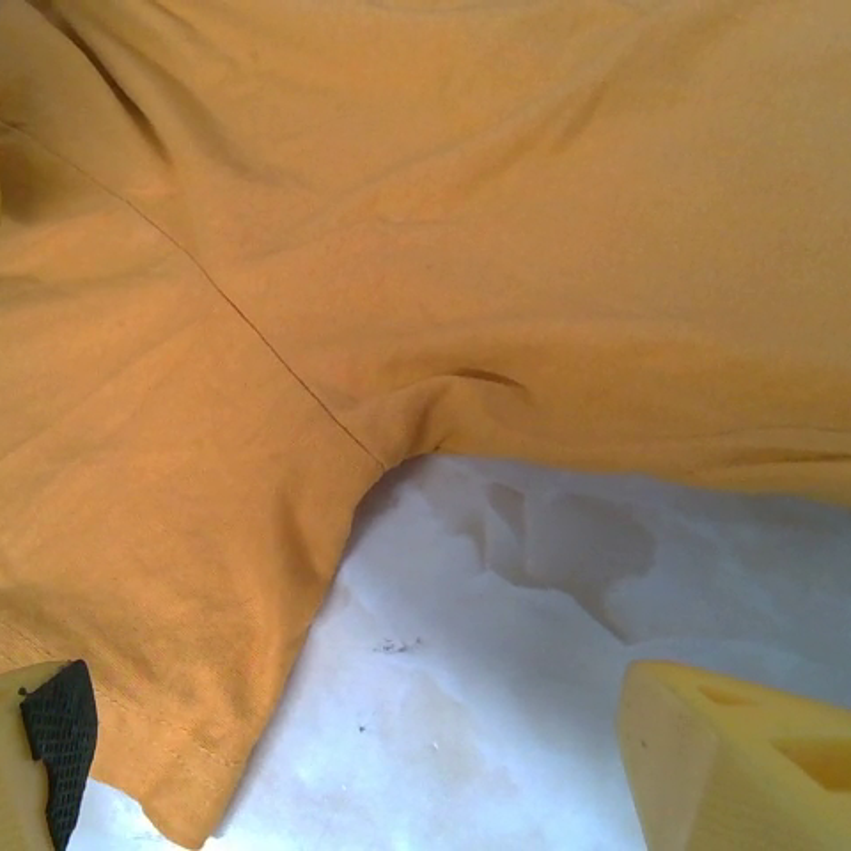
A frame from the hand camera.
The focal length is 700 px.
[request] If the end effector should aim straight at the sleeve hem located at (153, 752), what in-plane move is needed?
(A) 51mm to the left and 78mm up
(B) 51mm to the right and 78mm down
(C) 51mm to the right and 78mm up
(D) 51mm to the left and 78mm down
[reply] D
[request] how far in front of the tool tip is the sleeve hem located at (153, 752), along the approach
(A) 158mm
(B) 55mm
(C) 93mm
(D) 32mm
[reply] B
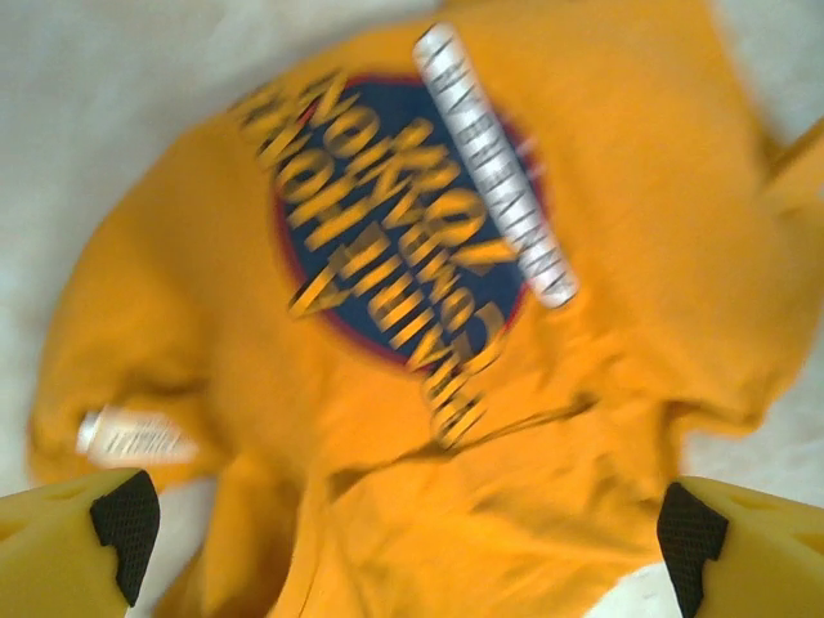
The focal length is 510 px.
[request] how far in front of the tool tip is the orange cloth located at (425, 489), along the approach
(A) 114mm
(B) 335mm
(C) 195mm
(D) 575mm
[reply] A
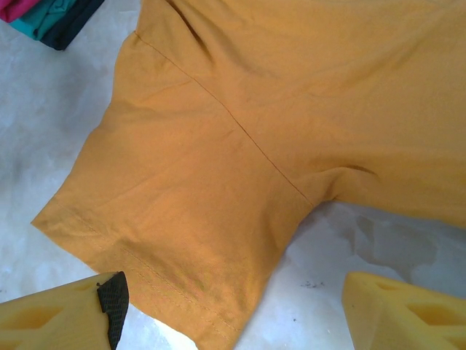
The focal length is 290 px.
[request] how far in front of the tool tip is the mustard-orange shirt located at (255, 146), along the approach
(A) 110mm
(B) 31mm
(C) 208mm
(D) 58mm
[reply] A
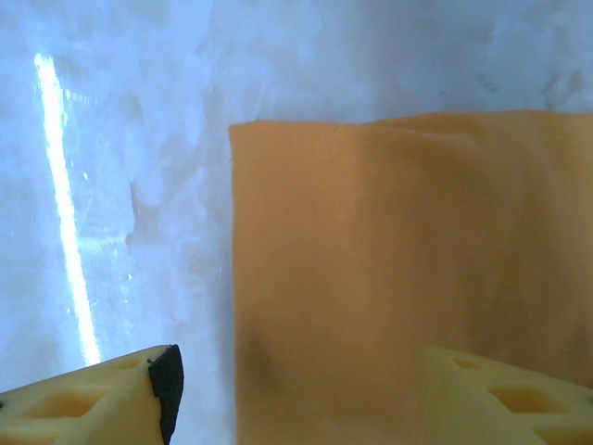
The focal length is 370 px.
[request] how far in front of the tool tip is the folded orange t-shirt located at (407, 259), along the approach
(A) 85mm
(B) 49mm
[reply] B
